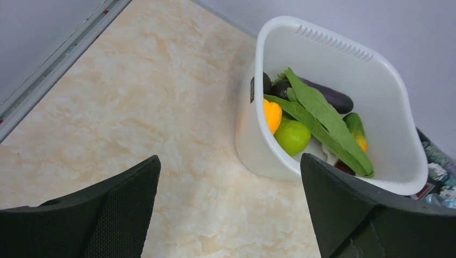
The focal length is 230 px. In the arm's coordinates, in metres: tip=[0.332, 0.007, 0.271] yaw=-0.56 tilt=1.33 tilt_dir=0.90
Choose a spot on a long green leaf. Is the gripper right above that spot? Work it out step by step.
Long green leaf: pixel (320, 109)
Going straight down, the gripper lands at: (168, 205)
Gap right in the image ≈ 0.253 m
Gap up in the image ≈ 0.178 m
Image right, in the arm's axes = (cos(yaw), sin(yaw)) = (cos(-0.56), sin(-0.56)) = (0.847, -0.531)
Image up, in the arm's axes = (-sin(yaw), cos(yaw)) = (0.531, 0.847)
Move = gap right * image right + gap up * image up = 0.253 * (0.847, -0.531) + 0.178 * (0.531, 0.847) = (0.309, 0.016) m
Goal = tip + move = (0.332, 0.007) + (0.309, 0.016) = (0.641, 0.023) m
Distance to move = sqrt(0.309^2 + 0.016^2) = 0.309 m
Lined up (within 0.02 m)? 0.309 >= 0.02, so no
